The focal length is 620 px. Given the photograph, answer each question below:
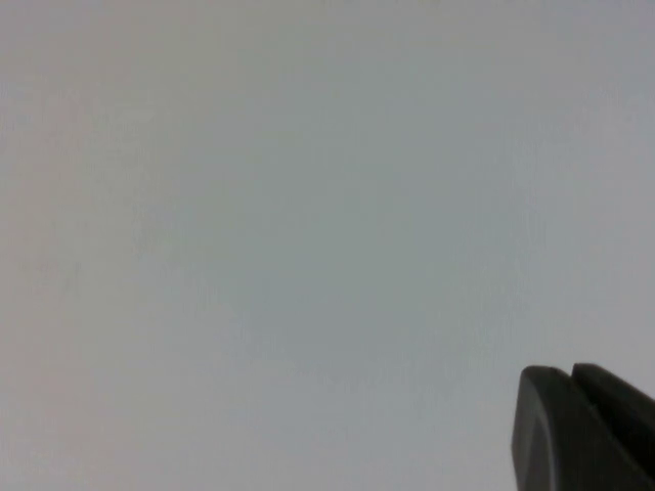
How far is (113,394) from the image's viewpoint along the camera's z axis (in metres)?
0.34

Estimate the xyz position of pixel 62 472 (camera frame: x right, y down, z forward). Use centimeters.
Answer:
(-14.0, 11.7, 33.4)

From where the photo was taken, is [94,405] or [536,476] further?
[94,405]

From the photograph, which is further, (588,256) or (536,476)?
(588,256)

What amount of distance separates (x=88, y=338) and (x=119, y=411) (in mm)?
43

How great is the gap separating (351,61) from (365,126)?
0.120 ft

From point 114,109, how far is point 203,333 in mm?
132

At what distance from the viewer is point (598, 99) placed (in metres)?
0.34

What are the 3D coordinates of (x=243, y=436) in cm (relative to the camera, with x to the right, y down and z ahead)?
(-4.3, 9.8, 33.4)

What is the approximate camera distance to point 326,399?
0.34 meters

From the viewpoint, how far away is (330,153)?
33.9 centimetres

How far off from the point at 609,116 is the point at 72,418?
0.34 meters

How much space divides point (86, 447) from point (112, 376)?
4.0 centimetres

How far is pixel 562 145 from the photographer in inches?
13.40

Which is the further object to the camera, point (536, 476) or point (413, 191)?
point (413, 191)

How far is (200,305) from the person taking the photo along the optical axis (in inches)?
13.26

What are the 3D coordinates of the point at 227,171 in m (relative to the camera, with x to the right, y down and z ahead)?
(-0.053, -0.046, 0.339)

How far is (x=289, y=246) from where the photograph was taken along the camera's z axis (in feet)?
1.11

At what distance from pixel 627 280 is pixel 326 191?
0.558 feet

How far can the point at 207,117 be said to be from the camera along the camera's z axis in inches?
13.42

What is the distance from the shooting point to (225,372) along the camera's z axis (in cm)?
33.6
